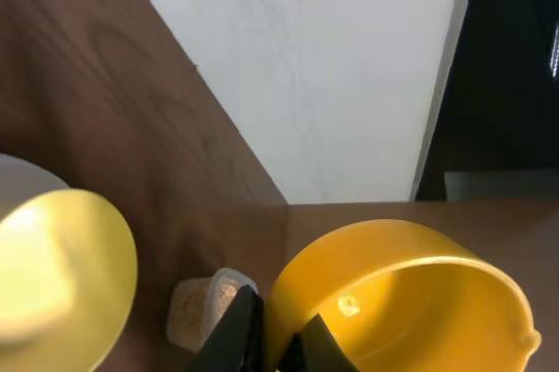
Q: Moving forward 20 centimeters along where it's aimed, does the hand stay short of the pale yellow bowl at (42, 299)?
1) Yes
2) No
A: 2)
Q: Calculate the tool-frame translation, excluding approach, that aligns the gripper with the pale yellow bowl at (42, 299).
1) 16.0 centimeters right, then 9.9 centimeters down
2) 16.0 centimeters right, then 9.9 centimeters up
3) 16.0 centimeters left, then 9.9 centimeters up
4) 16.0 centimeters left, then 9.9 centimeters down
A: 4)
